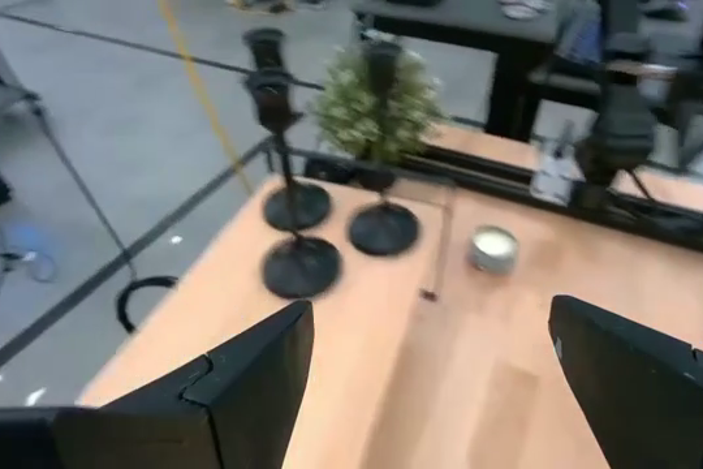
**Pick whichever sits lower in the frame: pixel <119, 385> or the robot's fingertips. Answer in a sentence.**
Pixel <119, 385> is lower in the frame.

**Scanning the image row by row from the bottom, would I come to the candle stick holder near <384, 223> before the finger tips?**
No.

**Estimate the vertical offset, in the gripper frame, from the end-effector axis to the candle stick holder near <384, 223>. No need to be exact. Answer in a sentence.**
For the arm to point straight at the candle stick holder near <384, 223>, its up/down shift in gripper coordinates is 0.06 meters down.

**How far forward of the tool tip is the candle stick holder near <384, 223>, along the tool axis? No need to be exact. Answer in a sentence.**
The fingertips would draw even with the candle stick holder near <384, 223> after a forward move of 0.27 meters.

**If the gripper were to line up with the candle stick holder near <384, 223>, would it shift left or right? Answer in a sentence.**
The lateral correction needed for the candle stick holder near <384, 223> is to the left.

